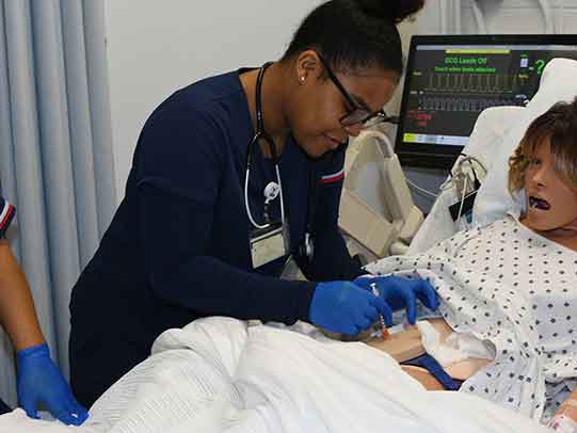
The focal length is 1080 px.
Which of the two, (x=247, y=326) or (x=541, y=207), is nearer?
(x=247, y=326)

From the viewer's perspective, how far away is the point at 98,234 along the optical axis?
2693 millimetres

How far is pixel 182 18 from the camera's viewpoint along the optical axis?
2895mm

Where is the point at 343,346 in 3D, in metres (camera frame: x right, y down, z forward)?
(0.08, 0.20, 1.67)

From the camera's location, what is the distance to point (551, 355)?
197 centimetres

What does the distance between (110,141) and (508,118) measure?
0.96 meters

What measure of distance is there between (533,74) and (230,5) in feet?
2.84

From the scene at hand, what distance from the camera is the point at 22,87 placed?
2457mm

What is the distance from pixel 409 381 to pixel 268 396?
0.20m

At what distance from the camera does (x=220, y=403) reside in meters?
1.58

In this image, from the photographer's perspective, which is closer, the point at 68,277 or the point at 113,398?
the point at 113,398

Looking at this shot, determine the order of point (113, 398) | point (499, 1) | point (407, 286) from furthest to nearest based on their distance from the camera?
1. point (499, 1)
2. point (407, 286)
3. point (113, 398)

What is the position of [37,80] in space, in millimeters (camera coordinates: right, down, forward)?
(-602, -326, 2539)

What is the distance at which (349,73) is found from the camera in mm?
1719

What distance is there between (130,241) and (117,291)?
104mm

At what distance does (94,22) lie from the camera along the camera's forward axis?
2582mm

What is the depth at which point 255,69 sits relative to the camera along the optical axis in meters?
1.90

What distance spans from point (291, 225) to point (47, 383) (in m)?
0.52

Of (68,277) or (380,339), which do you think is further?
(68,277)

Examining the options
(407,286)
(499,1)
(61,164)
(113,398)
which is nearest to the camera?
(113,398)

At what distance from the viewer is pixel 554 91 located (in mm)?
2403

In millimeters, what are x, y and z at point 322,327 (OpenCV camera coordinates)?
(55, 181, 1769)

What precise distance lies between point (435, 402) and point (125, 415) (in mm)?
430
